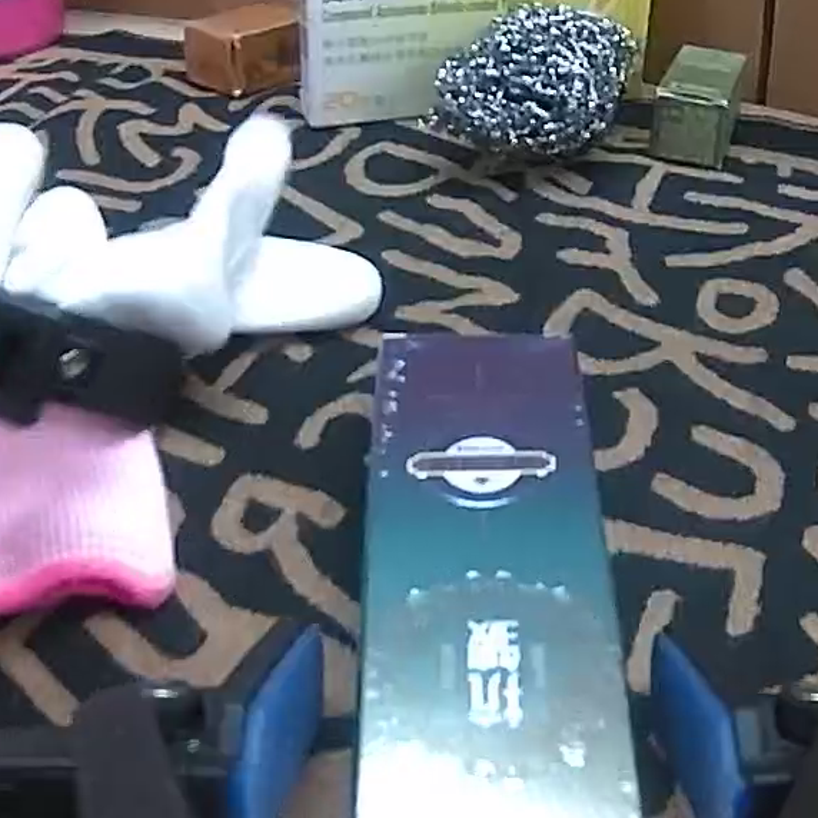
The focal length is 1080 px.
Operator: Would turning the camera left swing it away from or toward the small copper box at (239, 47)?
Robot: Toward.
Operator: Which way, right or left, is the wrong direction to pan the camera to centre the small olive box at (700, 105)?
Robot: Left.
